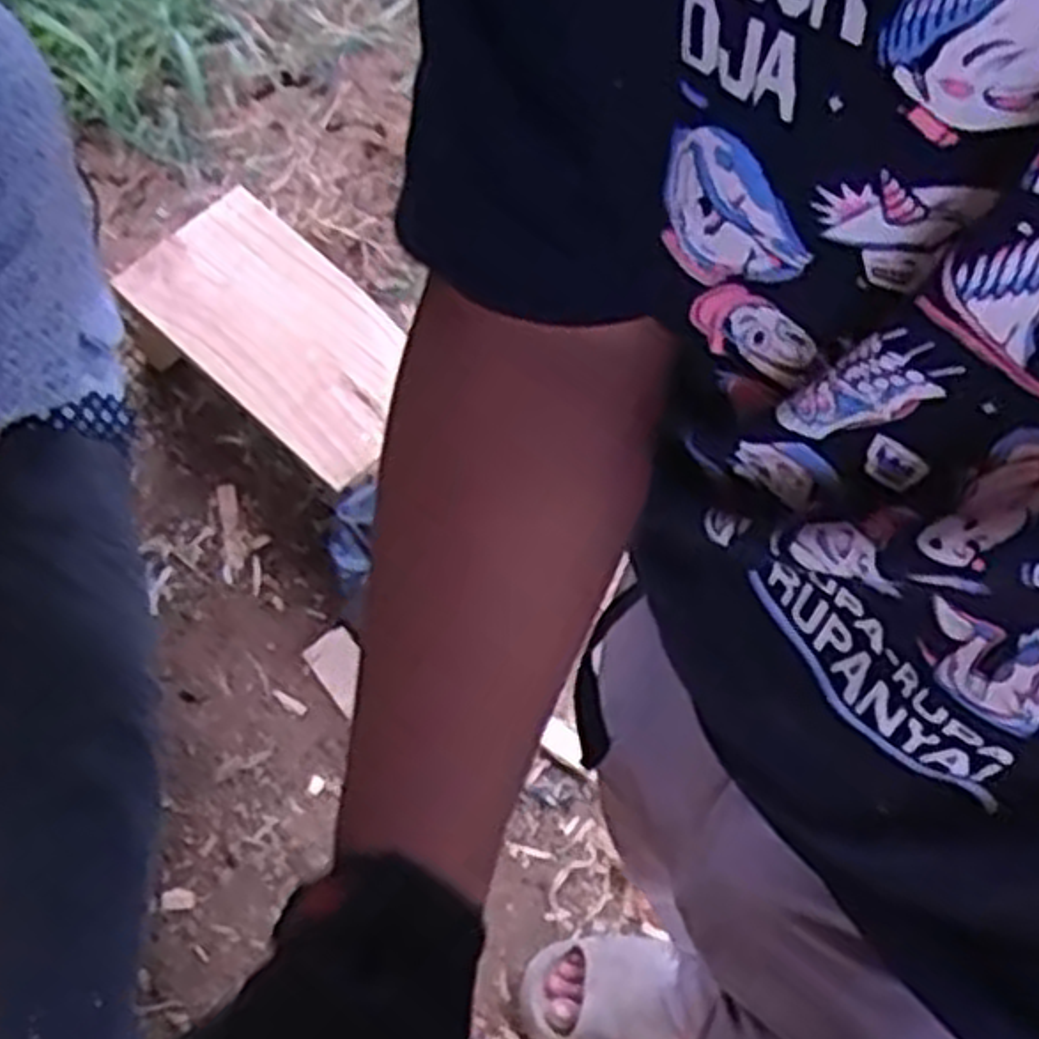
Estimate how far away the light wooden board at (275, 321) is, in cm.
131.4
